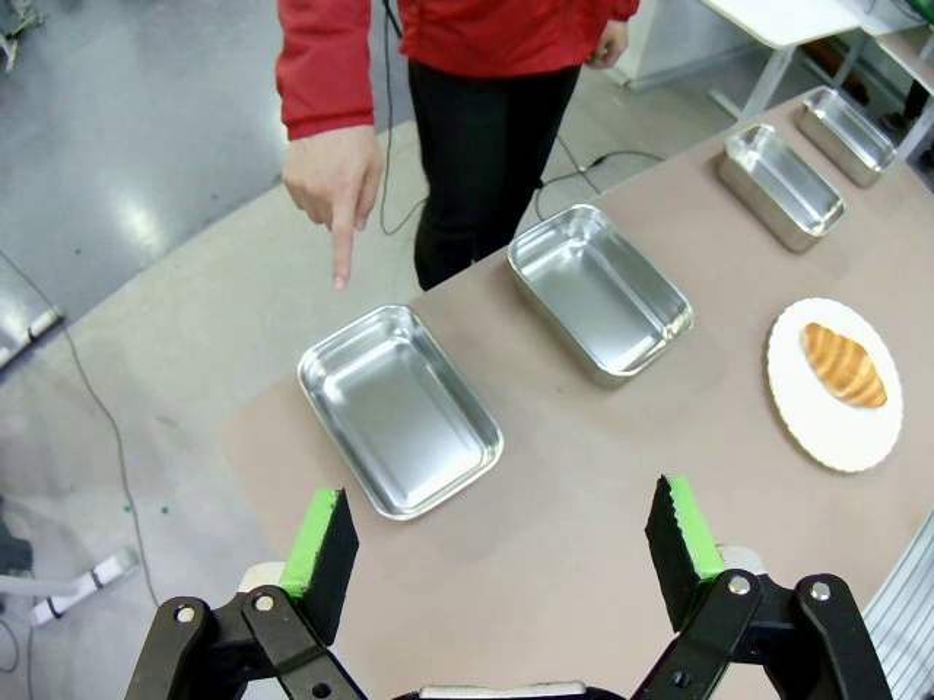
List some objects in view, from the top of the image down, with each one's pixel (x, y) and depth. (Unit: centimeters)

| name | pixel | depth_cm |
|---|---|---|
| silver metal tray | [835, 126] | 73.1 |
| silver metal tray | [758, 166] | 67.1 |
| silver metal tray | [610, 306] | 57.1 |
| croissant | [844, 366] | 50.6 |
| silver metal tray | [407, 426] | 51.4 |
| white plate | [841, 436] | 50.3 |

